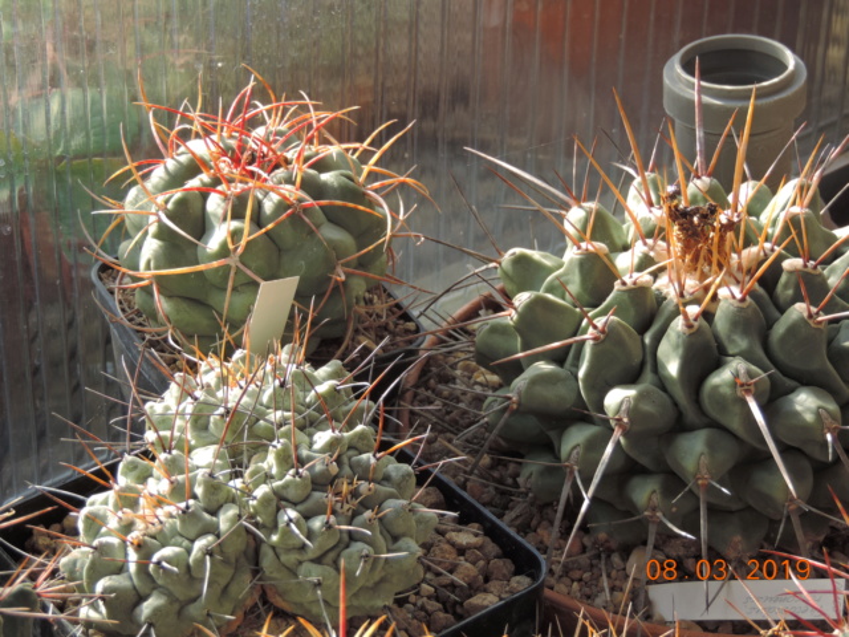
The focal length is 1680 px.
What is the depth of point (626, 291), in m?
0.517
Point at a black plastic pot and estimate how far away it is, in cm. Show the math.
Pixel: (158, 373)
Opposite edges: (113, 341), (410, 362)
Size in pixels = √((410 - 113)² + (362 - 341)²) = 298 px
Actual size ≈ 10.5 cm
Distance = focal length × actual size / size in pixels = 1680 × 10.5 / 298 = 59.2 cm
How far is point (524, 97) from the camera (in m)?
0.854
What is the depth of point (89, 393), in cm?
69.2
